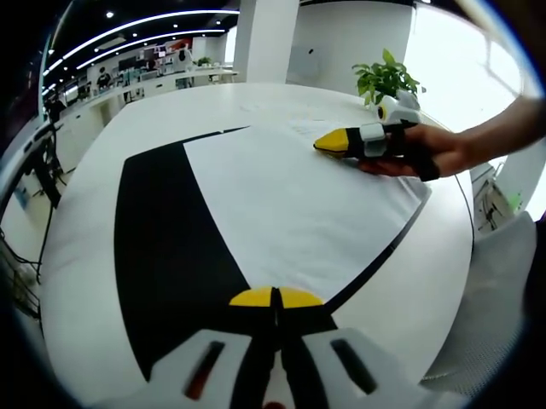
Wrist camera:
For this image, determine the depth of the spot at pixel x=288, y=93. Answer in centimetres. Approximately 69.6 centimetres.
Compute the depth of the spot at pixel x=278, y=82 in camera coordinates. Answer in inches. Approximately 100.2 inches.
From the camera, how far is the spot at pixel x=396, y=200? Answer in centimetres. Approximately 20.7 centimetres.
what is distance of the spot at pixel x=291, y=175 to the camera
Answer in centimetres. Approximately 22.1 centimetres.
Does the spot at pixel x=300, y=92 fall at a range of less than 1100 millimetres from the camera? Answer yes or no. Yes.
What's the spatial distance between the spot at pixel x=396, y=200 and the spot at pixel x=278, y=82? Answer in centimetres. Approximately 312.6 centimetres.
